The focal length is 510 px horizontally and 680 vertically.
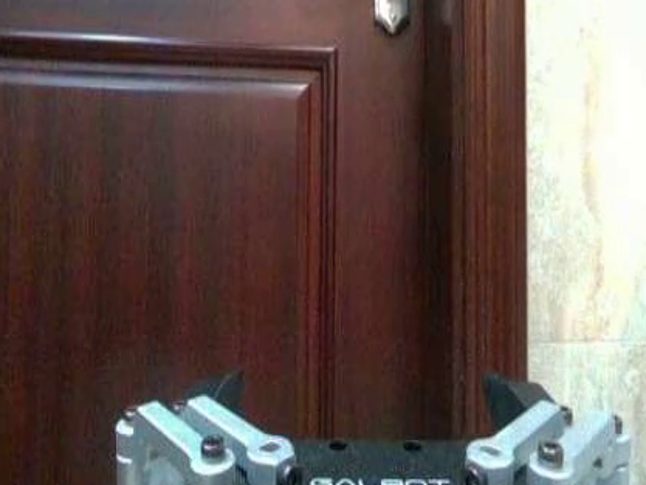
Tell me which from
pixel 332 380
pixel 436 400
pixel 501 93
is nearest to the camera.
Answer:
pixel 501 93

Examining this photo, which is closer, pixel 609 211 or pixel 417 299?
pixel 609 211

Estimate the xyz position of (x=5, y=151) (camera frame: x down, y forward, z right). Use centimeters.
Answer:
(-8.1, 59.6, -37.1)

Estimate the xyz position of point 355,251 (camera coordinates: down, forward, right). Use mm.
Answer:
(8, 628, 41)

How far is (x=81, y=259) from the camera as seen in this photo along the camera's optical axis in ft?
1.98

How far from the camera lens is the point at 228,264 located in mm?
618

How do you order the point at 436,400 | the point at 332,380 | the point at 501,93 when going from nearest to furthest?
the point at 501,93
the point at 436,400
the point at 332,380

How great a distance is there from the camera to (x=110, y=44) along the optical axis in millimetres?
605

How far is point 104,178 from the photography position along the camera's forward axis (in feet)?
1.99

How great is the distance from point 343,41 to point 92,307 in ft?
1.28

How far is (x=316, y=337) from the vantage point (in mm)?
626

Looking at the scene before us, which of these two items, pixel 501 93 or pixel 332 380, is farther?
pixel 332 380

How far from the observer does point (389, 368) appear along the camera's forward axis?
630 mm

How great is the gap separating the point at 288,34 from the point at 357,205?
0.594ft

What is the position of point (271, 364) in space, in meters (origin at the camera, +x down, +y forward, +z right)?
(0.111, 0.623, -0.061)

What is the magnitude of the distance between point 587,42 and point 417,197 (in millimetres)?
233

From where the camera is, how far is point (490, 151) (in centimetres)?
52.4

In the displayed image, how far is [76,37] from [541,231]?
1.850ft

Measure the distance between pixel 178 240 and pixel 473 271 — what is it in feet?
1.13

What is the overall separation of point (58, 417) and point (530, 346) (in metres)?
0.54

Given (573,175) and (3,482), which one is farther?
(3,482)

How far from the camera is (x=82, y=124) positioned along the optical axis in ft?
1.98

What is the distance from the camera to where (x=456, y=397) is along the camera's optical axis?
1.761 feet
